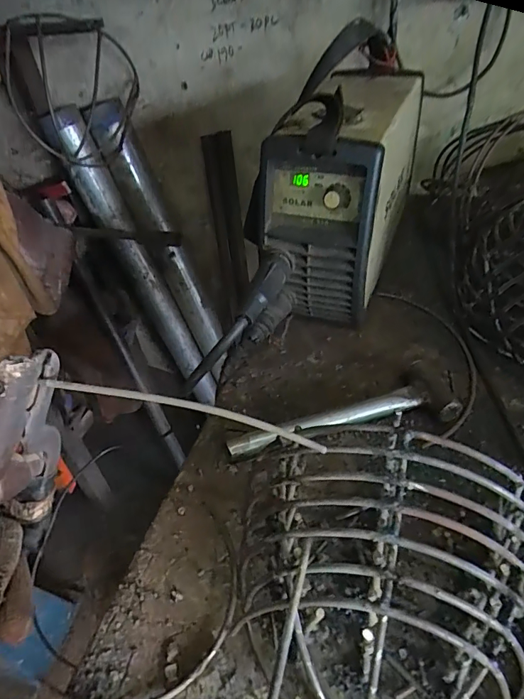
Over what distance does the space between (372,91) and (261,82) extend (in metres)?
0.31

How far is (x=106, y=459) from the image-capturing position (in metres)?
1.32

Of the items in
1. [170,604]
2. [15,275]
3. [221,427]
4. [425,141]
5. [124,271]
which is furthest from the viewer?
[124,271]

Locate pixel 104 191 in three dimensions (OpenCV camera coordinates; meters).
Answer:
(-0.345, -0.346, 0.992)

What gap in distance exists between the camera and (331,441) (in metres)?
0.48

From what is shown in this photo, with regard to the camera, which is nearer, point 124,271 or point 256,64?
point 256,64

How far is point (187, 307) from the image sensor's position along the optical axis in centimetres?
114.8

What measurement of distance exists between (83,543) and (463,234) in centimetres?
127.9

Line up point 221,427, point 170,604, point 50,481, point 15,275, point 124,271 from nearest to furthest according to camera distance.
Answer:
point 50,481 → point 170,604 → point 221,427 → point 15,275 → point 124,271

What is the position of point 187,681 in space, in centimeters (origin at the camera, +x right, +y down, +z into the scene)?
(-5.3, 23.5, 32.0)

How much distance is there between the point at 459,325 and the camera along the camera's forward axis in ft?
1.92

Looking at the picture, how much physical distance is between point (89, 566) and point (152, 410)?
0.52 meters

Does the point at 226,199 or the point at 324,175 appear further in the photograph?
the point at 226,199

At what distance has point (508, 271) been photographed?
50.4cm

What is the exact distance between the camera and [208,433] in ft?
1.59

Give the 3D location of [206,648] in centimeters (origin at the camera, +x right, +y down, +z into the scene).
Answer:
(-4.2, 22.4, 33.9)

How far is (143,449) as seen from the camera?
1.34 m

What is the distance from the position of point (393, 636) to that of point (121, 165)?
37.85 inches

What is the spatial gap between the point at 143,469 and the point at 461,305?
108.4cm

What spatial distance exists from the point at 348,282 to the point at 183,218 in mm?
757

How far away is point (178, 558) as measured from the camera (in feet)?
1.28

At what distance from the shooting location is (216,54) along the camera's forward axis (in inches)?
33.27

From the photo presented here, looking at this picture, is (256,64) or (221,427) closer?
(221,427)
